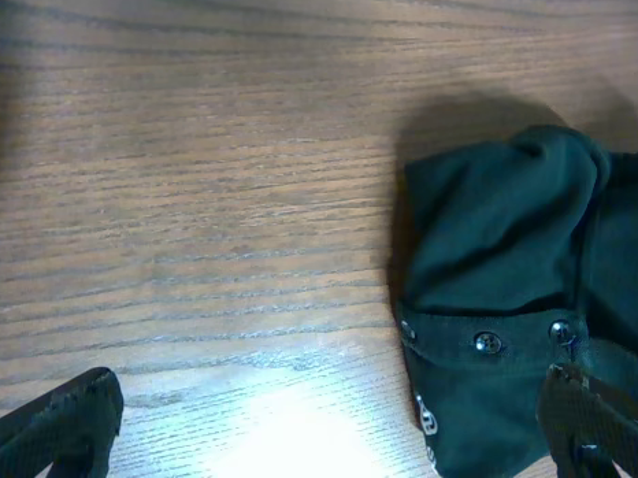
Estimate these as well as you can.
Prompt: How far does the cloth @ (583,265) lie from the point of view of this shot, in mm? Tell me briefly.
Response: 247 mm.

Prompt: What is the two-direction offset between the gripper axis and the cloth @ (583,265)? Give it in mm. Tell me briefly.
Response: Shift 142 mm to the right and 53 mm down.

